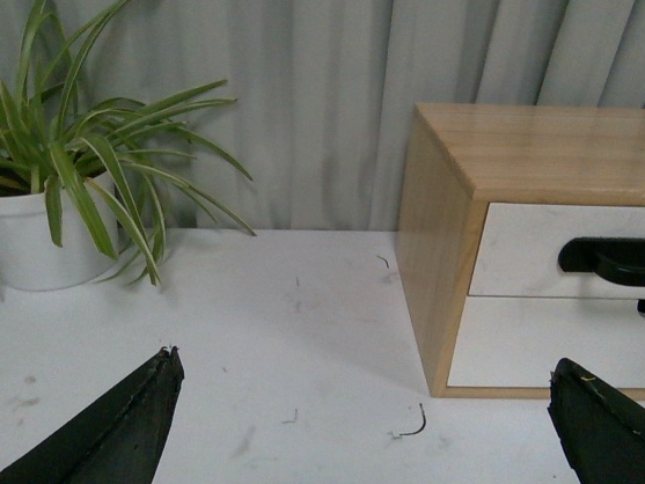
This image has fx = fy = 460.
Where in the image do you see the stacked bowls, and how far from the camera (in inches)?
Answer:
No stacked bowls in view
Is a potted plant in the frame? Answer yes or no.
Answer:
Yes
